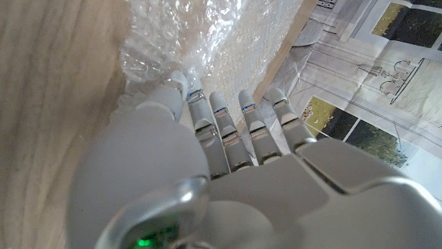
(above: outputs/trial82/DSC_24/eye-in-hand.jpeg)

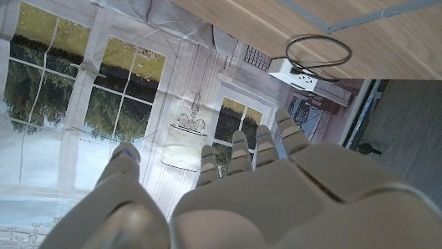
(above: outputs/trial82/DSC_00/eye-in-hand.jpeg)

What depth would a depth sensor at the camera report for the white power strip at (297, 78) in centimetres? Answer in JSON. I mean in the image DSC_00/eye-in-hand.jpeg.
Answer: {"value_cm": 57.9}
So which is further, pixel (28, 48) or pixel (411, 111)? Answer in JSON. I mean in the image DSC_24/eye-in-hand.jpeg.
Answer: {"value": "pixel (411, 111)"}
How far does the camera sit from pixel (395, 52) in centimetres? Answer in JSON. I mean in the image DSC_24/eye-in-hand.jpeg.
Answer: {"value_cm": 41.1}
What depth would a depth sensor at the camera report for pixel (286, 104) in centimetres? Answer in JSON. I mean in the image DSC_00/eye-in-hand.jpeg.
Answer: {"value_cm": 67.8}
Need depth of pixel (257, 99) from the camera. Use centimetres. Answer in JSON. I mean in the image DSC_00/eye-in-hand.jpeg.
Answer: {"value_cm": 61.9}
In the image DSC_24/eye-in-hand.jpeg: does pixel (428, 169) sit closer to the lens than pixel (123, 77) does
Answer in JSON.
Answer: {"value": false}
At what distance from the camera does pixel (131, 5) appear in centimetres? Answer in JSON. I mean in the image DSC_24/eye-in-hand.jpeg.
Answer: {"value_cm": 11.3}
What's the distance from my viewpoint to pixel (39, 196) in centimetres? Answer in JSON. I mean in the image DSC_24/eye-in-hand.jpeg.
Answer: {"value_cm": 13.1}
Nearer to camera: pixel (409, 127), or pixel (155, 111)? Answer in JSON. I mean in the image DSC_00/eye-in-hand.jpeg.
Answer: {"value": "pixel (155, 111)"}
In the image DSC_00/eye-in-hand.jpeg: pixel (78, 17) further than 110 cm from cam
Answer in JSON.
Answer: {"value": false}
